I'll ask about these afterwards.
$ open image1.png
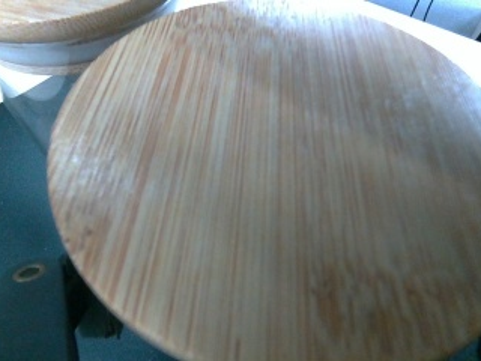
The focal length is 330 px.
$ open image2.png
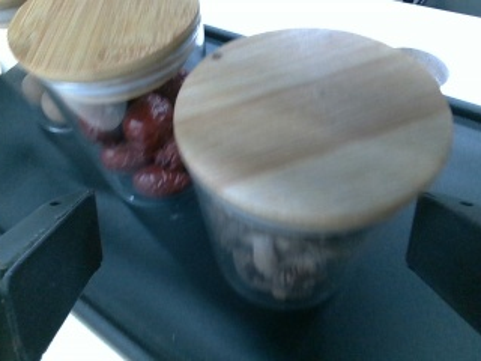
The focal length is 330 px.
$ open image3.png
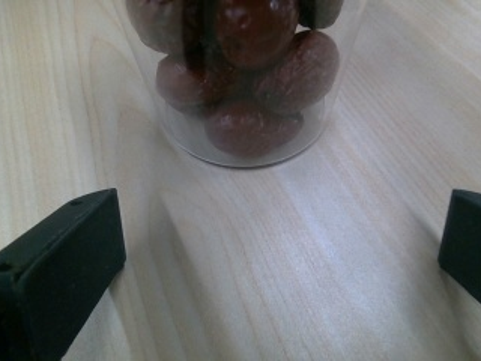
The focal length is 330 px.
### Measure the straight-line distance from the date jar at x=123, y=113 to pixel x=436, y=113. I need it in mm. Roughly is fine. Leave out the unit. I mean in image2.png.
105

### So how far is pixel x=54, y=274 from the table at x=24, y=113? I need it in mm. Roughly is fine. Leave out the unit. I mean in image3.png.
89

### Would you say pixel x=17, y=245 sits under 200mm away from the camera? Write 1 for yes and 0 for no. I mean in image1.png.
1

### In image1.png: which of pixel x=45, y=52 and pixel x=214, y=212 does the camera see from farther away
pixel x=45, y=52

